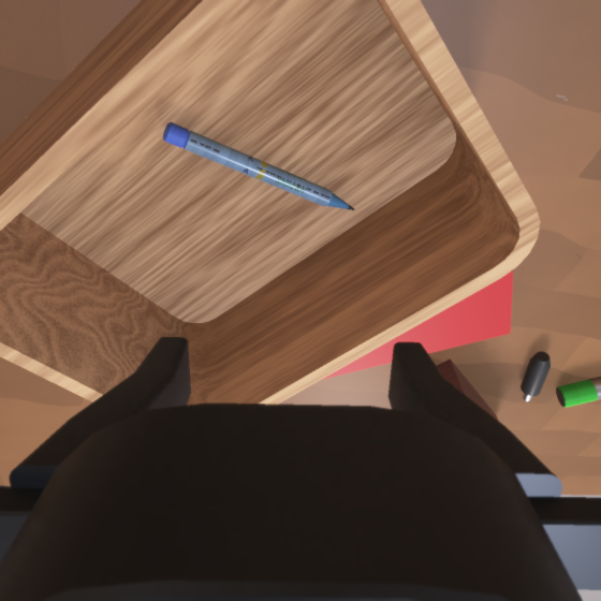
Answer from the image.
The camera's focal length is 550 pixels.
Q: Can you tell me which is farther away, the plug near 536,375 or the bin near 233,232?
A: Farther: the plug
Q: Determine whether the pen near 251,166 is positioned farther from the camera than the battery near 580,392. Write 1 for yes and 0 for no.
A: 0
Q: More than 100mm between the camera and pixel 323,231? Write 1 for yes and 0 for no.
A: 1
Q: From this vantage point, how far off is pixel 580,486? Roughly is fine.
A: 49cm.
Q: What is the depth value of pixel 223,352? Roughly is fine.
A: Roughly 27cm.
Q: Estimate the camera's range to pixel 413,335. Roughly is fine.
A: The camera is 28cm from pixel 413,335.
